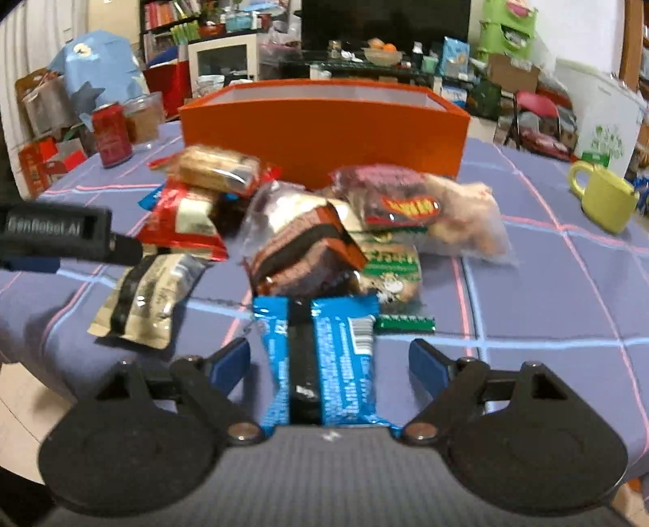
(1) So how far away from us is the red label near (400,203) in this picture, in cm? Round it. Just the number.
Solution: 20
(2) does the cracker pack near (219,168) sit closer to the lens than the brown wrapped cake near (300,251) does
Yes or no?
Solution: No
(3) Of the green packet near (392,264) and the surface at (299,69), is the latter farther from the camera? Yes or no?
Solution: Yes
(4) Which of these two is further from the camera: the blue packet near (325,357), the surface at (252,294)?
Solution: surface at (252,294)
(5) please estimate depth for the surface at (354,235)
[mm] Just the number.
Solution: 200
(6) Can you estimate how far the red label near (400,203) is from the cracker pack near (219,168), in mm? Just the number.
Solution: 139
